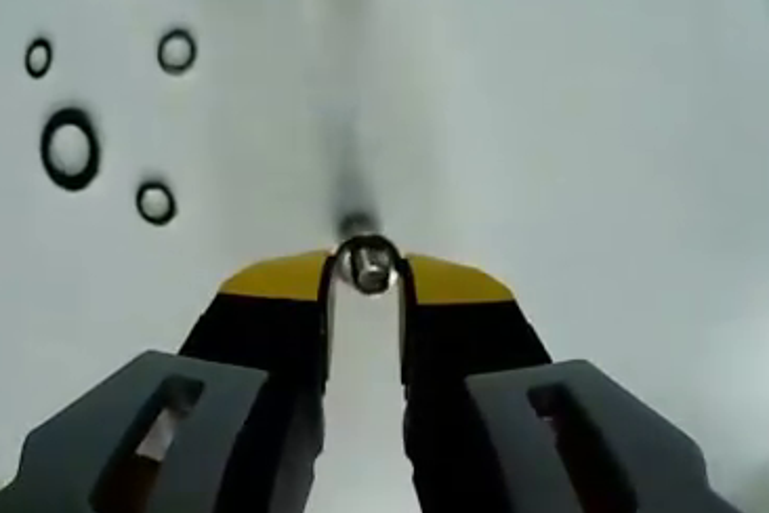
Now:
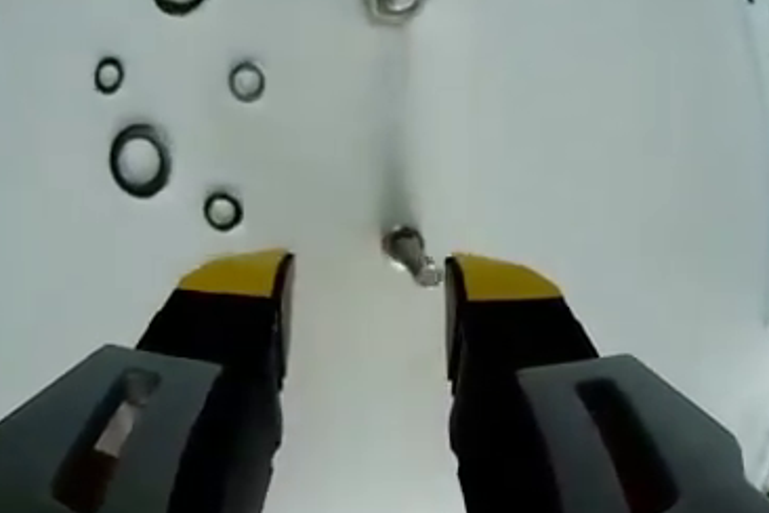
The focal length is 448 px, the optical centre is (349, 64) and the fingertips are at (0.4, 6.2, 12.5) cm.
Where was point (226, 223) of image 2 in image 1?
[159, 216]
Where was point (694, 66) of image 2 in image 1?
[697, 13]
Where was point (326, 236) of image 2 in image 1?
[272, 227]
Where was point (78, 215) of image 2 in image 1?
[19, 214]
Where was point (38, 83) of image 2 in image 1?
out of view
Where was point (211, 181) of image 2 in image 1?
[142, 169]
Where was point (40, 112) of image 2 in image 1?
out of view
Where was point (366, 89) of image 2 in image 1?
[312, 51]
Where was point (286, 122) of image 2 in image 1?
[223, 96]
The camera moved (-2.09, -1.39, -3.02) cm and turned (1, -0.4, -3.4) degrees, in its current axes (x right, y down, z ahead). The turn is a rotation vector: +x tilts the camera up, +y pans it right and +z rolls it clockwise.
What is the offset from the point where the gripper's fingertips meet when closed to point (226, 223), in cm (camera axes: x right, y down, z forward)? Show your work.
Match in image 1: (159, 216)
Lens distortion: too large to triangulate
Depth ≈ 18.9 cm
Right of the camera ≈ -5.6 cm
Down from the camera ≈ 7.3 cm
From the fingertips = (right, down, depth) - fingertips = (-5.6, 7.3, 18.9) - (0.4, 6.2, 12.5) = (-6.0, 1.1, 6.4) cm
Between the fingers? no
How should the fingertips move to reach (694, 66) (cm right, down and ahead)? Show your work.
Match in image 1: (697, 13)
Lens distortion: too large to triangulate
Depth ≈ 21.3 cm
Right of the camera ≈ 21.0 cm
Down from the camera ≈ 0.1 cm
From the fingertips = (right, down, depth) - fingertips = (21.0, 0.1, 21.3) - (0.4, 6.2, 12.5) = (20.6, -6.1, 8.8) cm
Between the fingers? no
